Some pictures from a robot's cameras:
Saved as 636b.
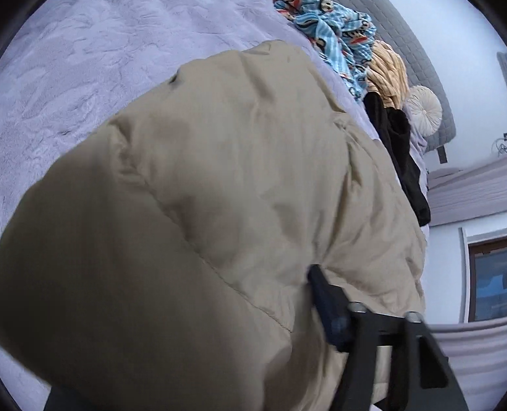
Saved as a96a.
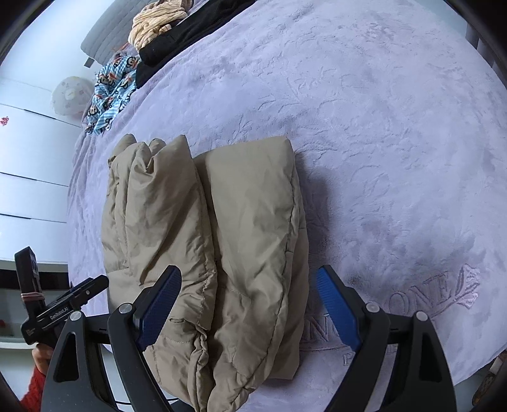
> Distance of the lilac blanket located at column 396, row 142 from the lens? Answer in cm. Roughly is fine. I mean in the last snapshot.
Roughly 14 cm
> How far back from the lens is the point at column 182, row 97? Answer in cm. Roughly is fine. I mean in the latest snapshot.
Roughly 34 cm
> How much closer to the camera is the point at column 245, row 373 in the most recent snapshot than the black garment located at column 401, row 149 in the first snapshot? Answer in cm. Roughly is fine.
30 cm
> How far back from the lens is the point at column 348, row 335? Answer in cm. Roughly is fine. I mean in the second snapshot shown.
Roughly 6 cm
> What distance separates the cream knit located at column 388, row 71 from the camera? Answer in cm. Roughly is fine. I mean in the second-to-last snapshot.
Roughly 54 cm
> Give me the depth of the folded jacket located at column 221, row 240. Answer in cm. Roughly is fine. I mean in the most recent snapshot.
Roughly 15 cm
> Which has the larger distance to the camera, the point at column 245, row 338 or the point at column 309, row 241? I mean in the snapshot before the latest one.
The point at column 309, row 241
